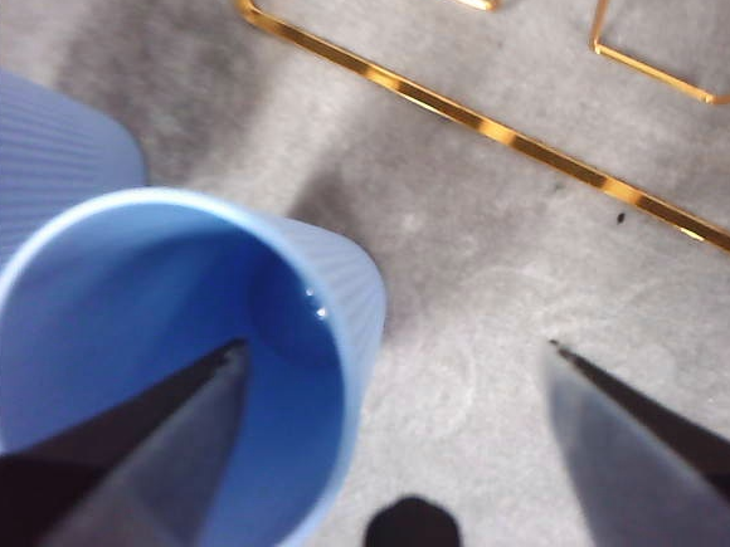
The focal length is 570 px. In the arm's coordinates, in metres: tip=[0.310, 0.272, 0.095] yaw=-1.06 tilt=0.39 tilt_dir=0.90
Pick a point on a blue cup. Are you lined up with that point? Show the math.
Blue cup: at (139, 279)
Going straight down, the gripper lands at: (436, 309)
Offset right in the picture ≈ -0.071 m
Offset up in the picture ≈ 0.016 m
Picture right, in the arm's axes = (cos(yaw), sin(yaw)) = (cos(-1.06), sin(-1.06)) = (0.489, -0.872)
Picture up, in the arm's axes = (-sin(yaw), cos(yaw)) = (0.872, 0.489)
Move = offset right * picture right + offset up * picture up = -0.071 * (0.489, -0.872) + 0.016 * (0.872, 0.489) = (-0.021, 0.070) m
New position = tip + move = (0.310, 0.272) + (-0.021, 0.070) = (0.289, 0.342) m
Distance to move = sqrt((-0.021)^2 + 0.070^2) = 0.073 m
Lined up (within 0.02 m)? 0.073 >= 0.02, so no
